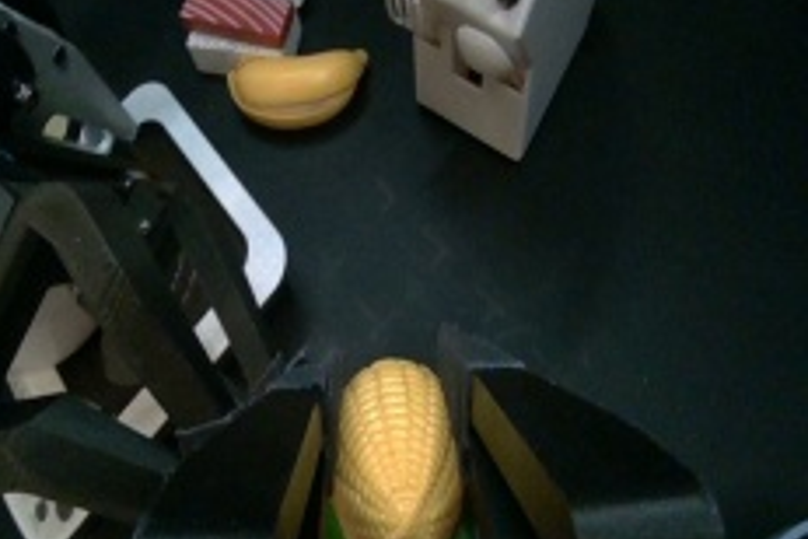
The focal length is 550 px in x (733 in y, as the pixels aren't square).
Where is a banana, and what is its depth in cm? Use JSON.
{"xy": [285, 89], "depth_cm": 33.5}
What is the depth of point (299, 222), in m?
0.330
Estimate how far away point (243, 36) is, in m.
0.352
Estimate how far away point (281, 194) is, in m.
0.339
